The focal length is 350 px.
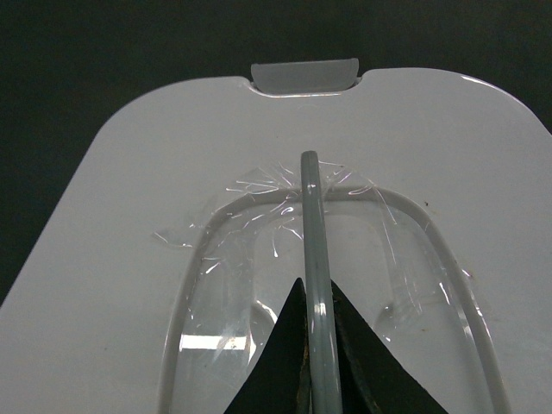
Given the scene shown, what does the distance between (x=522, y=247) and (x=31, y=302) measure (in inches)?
7.43

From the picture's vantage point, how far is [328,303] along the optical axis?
0.078m

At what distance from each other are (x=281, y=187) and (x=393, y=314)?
7.0 centimetres

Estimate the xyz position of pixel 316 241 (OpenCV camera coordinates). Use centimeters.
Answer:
(0.8, 0.7, 8.7)

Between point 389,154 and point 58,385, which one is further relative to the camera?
point 389,154

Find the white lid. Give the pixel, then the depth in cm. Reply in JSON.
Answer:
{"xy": [129, 216], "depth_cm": 15.3}

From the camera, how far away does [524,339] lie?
109mm

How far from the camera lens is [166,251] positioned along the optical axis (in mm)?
138

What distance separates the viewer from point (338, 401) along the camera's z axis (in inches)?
2.59

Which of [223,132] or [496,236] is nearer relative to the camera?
[496,236]

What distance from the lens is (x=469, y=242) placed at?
0.132 meters

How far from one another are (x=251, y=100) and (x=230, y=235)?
0.310ft

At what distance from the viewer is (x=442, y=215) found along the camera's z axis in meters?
0.140

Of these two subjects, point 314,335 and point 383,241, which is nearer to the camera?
point 314,335

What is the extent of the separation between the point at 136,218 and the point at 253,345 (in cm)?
7.8

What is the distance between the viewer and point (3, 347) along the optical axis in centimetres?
12.3

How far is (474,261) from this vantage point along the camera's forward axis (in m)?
0.127

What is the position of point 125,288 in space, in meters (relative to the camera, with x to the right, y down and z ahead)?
(-0.060, 0.028, 0.131)
